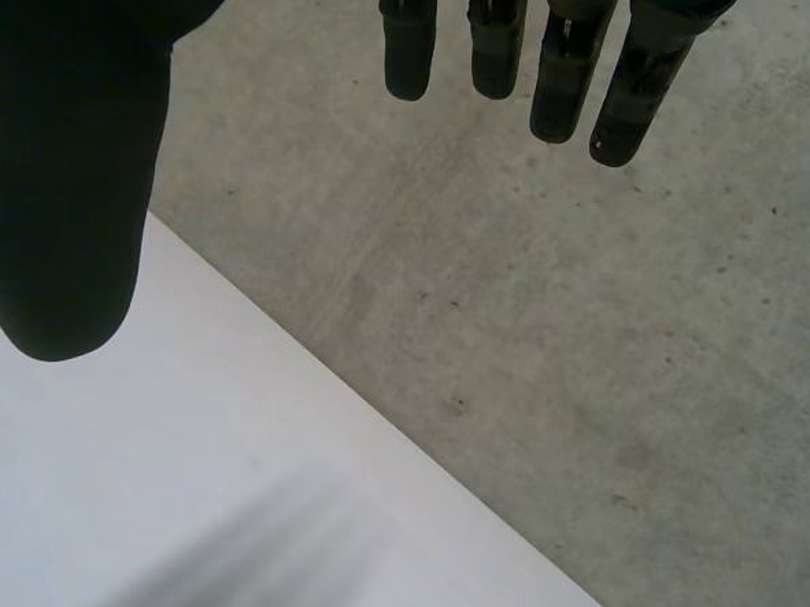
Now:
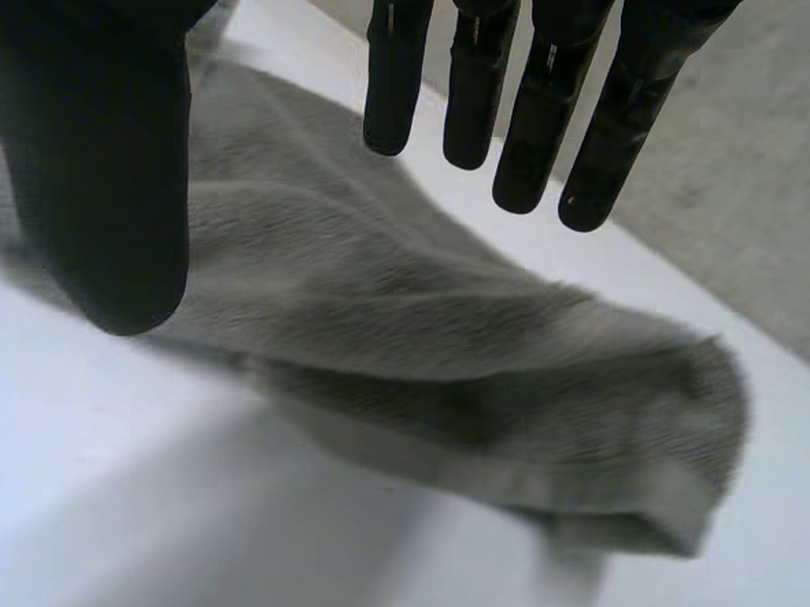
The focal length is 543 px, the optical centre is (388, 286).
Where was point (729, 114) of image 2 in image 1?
[486, 335]
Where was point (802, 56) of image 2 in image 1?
[535, 295]
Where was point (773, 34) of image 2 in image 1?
[514, 274]
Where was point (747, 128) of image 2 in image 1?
[500, 349]
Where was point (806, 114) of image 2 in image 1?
[542, 343]
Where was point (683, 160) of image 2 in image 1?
[451, 372]
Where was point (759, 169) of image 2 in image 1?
[512, 386]
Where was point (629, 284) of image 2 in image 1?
[397, 506]
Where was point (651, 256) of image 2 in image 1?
[426, 463]
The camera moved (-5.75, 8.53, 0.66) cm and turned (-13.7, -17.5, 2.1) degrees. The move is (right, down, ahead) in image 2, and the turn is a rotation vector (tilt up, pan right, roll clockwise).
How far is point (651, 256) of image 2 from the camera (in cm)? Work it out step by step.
Same point in image 1: (426, 463)
Lens distortion: small
With the camera's turn undone = (426, 463) rotated by (13.7, 17.5, -2.1) degrees = (601, 329)
Shift in y = 329 − 256 = 73 px
Pixels from centre = 329 − 286 = 43 px
Depth = (focal length × move down − pixels from centre × move ahead) / shift = (543 × 8.53 − 43 × 0.66) / 73 = (4631.79 − 28.38) / 73 = 4603.41 / 73 = 63.1 cm
